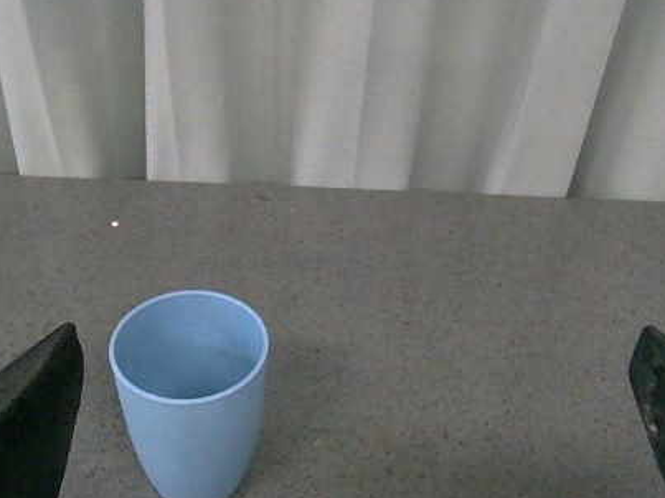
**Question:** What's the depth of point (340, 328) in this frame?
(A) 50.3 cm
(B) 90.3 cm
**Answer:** (A)

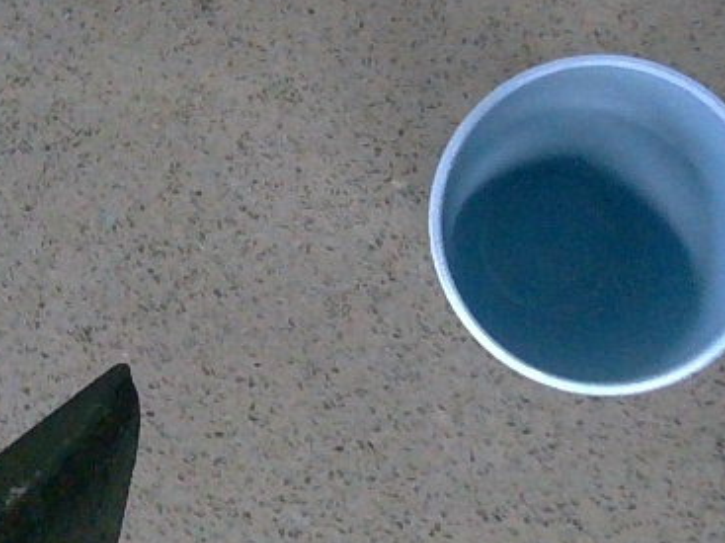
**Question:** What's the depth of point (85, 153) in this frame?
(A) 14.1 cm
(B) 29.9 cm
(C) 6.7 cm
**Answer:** (B)

